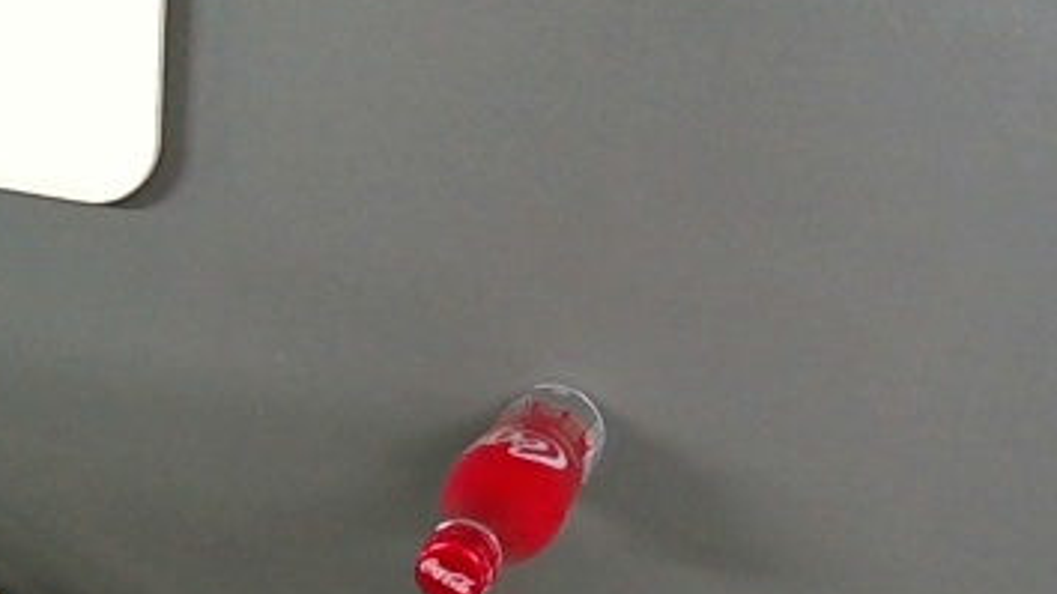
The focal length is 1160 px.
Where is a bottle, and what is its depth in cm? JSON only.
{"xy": [515, 482], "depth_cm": 47.0}
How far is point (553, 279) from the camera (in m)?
0.580
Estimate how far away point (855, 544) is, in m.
0.605
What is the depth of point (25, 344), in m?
0.606
